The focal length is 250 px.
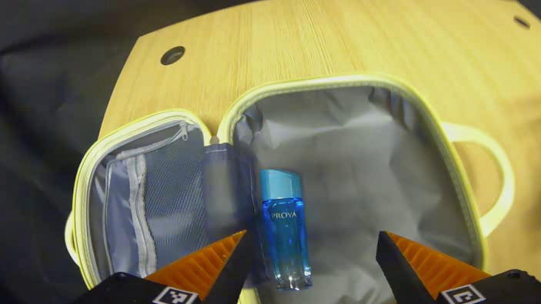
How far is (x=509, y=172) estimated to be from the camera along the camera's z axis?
0.218 metres

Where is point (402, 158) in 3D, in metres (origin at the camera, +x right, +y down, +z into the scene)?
(0.152, 0.010, 0.255)

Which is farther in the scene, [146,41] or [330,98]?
[146,41]

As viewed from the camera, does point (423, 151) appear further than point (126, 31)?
No

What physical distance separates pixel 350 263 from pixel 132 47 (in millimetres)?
714

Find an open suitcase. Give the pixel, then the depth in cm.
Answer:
(352,84), 25.8 cm

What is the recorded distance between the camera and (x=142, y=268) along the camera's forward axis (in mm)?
245

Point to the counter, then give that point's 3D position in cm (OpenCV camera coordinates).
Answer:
[360,37], at (15.5, -23.3, 37.3)

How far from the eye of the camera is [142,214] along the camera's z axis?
0.276m

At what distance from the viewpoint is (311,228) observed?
0.830 feet

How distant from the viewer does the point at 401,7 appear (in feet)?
1.281

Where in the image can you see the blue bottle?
(285,228)

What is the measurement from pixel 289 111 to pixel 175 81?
253mm

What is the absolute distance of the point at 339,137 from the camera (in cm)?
29.4

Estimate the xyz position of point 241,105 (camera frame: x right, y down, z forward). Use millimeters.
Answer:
(-34, -59, 272)

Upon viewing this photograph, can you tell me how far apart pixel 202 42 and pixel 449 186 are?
1.670 feet

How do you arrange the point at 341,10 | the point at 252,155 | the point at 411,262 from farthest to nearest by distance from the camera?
1. the point at 341,10
2. the point at 252,155
3. the point at 411,262

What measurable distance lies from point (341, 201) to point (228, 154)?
0.440 feet

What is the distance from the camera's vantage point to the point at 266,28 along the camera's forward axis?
43.2cm

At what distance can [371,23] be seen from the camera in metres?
0.384
